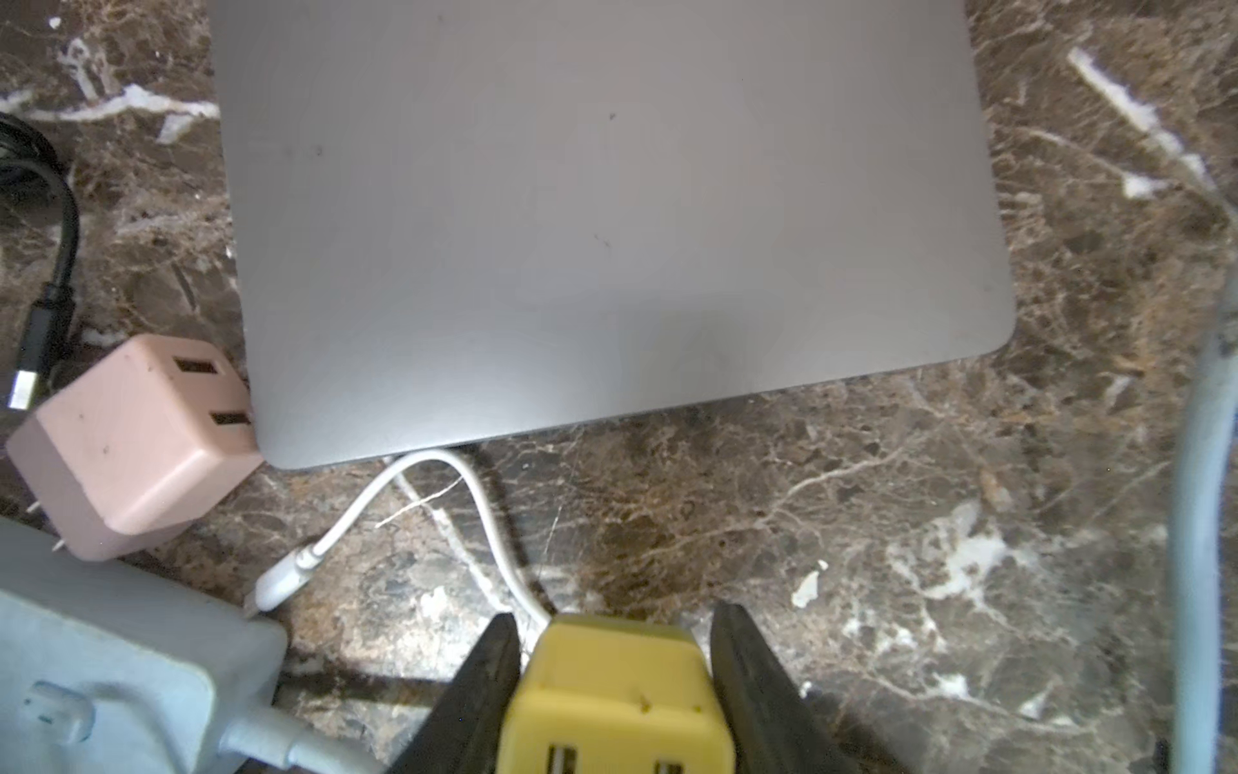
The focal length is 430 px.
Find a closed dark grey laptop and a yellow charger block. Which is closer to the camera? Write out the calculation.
Closed dark grey laptop: pixel (603, 221), depth: about 12.1 cm
Yellow charger block: pixel (616, 696), depth: about 7.0 cm
Comparison: 7.0 < 12.1
Closer: yellow charger block
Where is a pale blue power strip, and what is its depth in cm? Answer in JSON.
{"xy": [120, 669], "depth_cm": 11.2}
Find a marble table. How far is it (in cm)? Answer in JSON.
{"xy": [871, 535], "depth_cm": 12.8}
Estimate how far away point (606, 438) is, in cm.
13.3
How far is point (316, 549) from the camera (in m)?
0.13
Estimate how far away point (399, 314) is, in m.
0.12
